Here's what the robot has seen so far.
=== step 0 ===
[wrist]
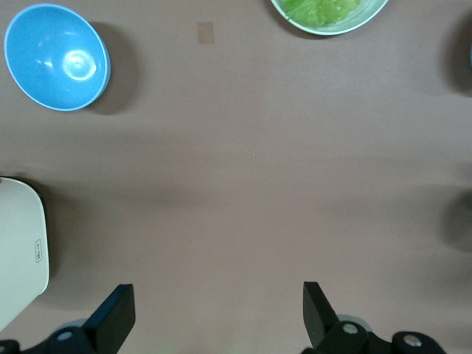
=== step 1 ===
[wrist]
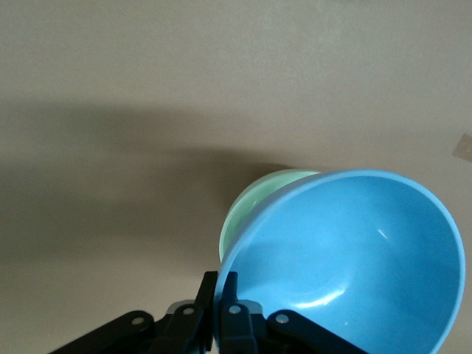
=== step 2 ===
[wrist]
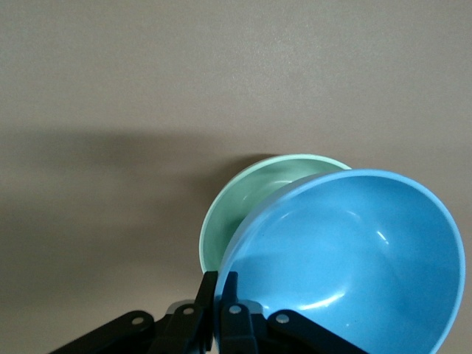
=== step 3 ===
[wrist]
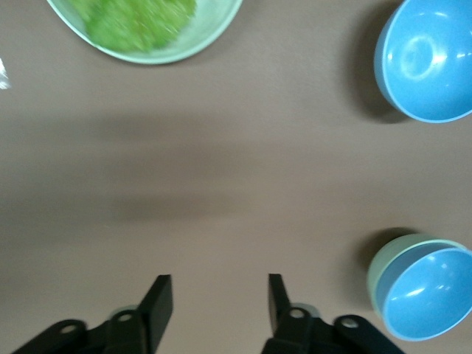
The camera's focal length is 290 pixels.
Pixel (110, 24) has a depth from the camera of 26.0 cm.
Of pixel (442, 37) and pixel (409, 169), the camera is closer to pixel (442, 37).
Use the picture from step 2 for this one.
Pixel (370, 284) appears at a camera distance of 16.0 cm.
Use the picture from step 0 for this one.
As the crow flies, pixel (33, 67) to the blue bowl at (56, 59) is 3.2 cm.
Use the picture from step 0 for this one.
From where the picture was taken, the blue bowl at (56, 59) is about 42.2 cm away.
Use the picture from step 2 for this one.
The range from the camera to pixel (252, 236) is 15.2 cm.
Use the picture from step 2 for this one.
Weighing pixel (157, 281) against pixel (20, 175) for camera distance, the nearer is pixel (20, 175).
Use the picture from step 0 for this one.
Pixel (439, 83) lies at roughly 45.6 cm from the camera.
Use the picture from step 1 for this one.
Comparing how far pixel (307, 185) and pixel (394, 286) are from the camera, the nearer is pixel (307, 185).
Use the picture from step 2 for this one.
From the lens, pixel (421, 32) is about 22.6 cm away.
